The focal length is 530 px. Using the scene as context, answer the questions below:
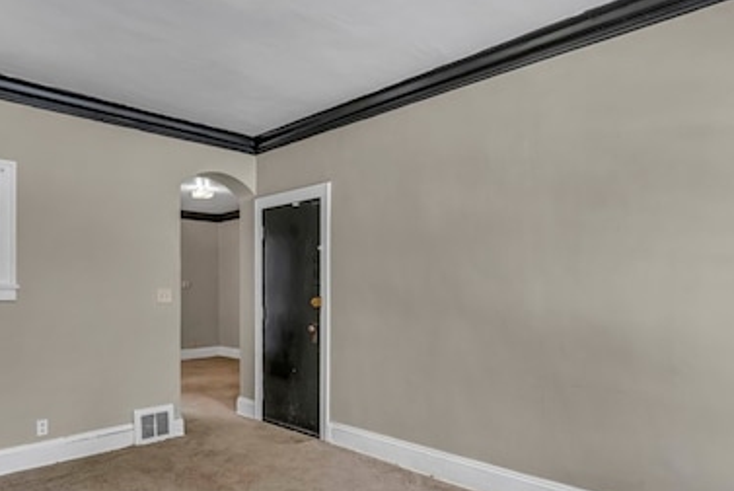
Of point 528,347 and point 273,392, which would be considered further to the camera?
point 273,392

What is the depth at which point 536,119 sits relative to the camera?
10.2 ft

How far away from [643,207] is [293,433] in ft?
10.1

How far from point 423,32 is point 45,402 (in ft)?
11.1

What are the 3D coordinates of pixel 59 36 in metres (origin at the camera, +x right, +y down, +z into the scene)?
(-1.67, -1.12, 2.89)

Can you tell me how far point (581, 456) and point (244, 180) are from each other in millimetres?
3474

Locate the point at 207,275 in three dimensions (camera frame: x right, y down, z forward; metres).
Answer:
(-2.79, 0.55, 9.10)

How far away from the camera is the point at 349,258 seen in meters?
4.06

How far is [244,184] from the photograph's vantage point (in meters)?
4.83

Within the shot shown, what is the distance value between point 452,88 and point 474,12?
0.70m

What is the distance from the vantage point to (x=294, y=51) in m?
3.19

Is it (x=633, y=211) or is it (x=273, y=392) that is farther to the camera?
(x=273, y=392)

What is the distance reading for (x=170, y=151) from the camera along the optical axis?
4.34 m

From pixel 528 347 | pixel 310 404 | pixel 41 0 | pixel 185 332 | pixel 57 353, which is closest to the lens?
pixel 41 0

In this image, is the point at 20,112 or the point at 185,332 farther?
the point at 185,332

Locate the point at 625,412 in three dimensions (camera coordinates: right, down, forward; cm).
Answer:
(127, 83, 266)

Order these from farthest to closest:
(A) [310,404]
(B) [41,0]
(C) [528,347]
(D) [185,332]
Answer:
(D) [185,332], (A) [310,404], (C) [528,347], (B) [41,0]

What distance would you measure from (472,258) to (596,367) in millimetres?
954

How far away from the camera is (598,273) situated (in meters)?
2.80

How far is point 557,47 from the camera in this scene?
301 centimetres

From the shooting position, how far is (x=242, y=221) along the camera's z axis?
5108 mm

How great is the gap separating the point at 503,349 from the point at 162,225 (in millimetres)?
2800

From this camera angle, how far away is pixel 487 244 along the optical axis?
129 inches
